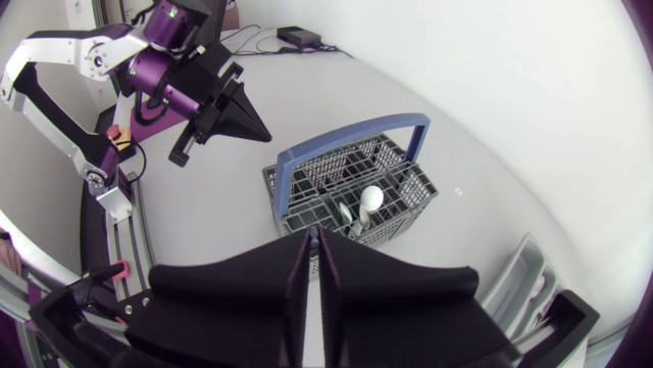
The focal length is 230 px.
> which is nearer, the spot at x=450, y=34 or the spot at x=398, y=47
the spot at x=450, y=34
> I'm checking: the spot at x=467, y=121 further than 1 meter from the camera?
no
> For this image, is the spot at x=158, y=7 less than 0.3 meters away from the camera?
yes
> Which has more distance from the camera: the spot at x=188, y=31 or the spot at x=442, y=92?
the spot at x=442, y=92
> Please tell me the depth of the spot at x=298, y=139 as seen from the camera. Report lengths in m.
~0.542 meters
